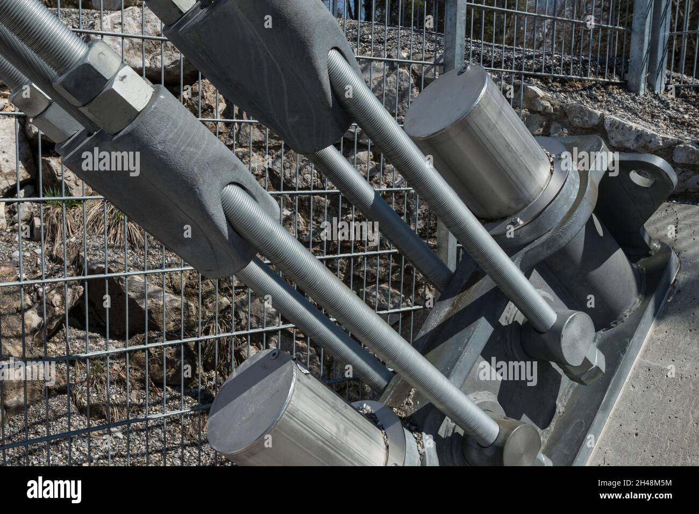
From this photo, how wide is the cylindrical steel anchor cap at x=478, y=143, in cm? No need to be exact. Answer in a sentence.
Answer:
The width across the cylindrical steel anchor cap at x=478, y=143 works out to 19cm.
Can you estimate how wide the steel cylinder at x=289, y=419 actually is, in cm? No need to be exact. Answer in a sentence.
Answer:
Width-wise, the steel cylinder at x=289, y=419 comes in at 17cm.
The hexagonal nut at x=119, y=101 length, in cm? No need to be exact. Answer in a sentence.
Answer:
The true length of the hexagonal nut at x=119, y=101, not its pixel size, is 9cm.
